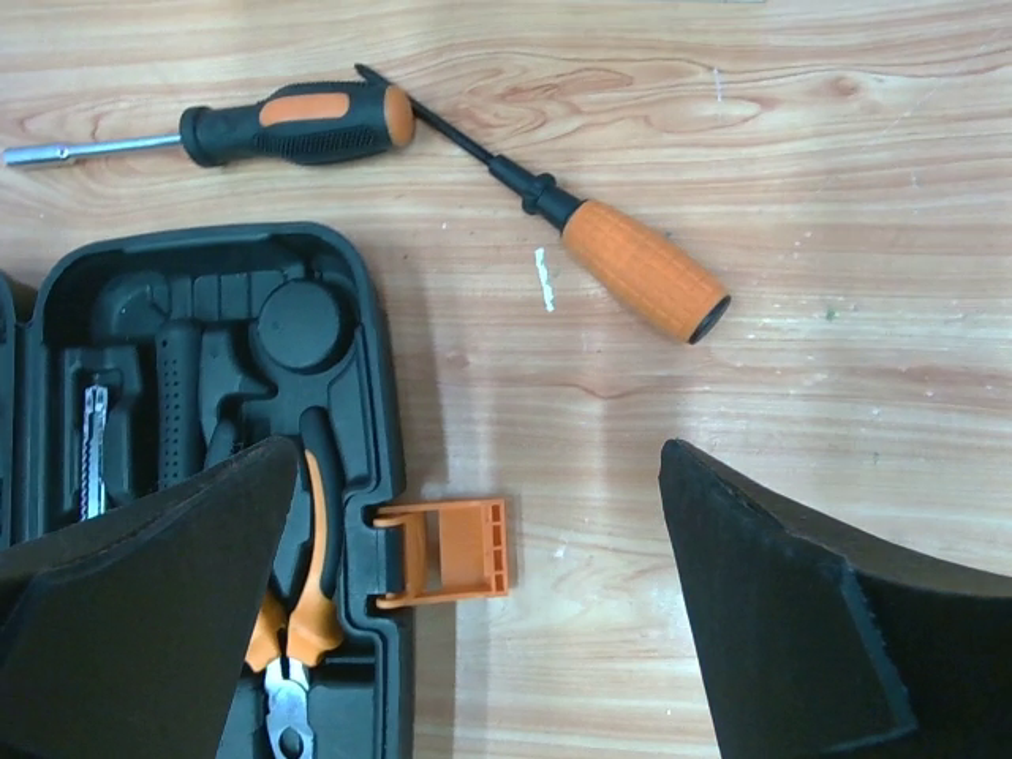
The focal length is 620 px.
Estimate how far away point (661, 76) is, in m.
0.246
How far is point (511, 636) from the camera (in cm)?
23.3
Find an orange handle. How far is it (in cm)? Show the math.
Pixel: (264, 649)
Endpoints: (258, 670), (279, 602)
Size in pixels = sqrt((279 - 258)^2 + (670 - 602)^2) = 71 px
True size: about 2.4 cm
Distance from the camera = focal length * true size / size in pixels = 620 * 2.4 / 71 = 21.0 cm
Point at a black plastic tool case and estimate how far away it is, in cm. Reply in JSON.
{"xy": [264, 309], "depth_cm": 24.2}
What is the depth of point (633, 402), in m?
0.235
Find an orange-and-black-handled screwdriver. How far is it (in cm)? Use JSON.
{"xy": [649, 272], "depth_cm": 21.3}
